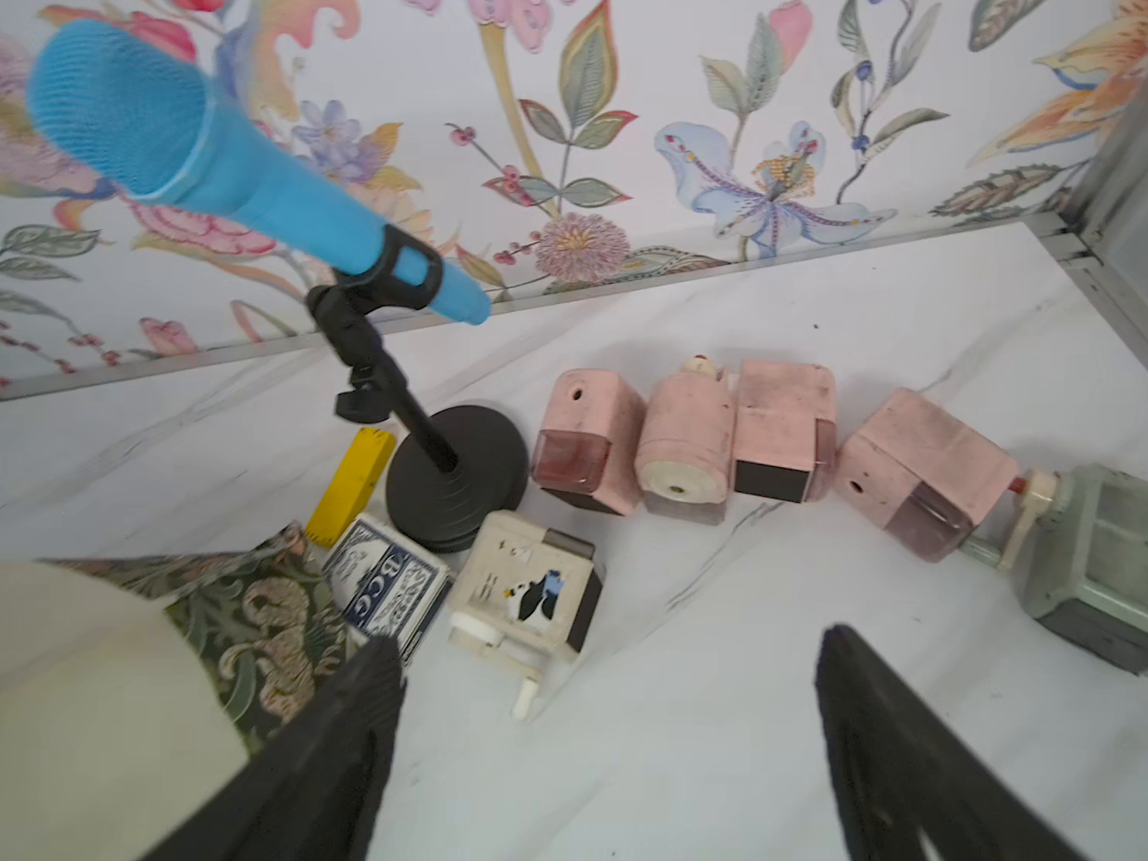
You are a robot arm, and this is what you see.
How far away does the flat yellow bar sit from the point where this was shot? 40.3 centimeters
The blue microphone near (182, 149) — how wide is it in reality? 3.8 centimeters
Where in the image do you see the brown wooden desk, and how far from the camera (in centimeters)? I can't tell, because I don't see any brown wooden desk.
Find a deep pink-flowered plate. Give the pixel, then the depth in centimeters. I'd need a view that shows the deep pink-flowered plate, and this one doesn't.
